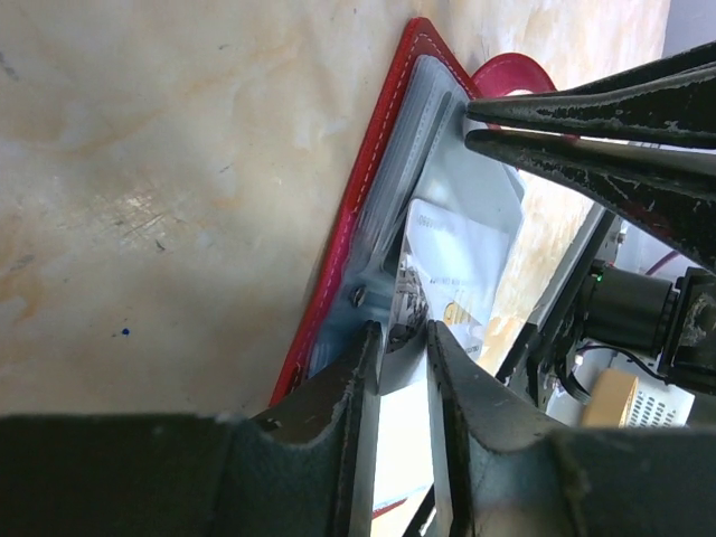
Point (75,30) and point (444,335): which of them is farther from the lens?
point (444,335)
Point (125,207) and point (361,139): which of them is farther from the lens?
point (361,139)
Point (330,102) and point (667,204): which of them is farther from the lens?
point (330,102)
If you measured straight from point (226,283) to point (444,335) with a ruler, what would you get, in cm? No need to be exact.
6 cm
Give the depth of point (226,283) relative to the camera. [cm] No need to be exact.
11 cm
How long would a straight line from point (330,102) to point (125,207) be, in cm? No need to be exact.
5 cm
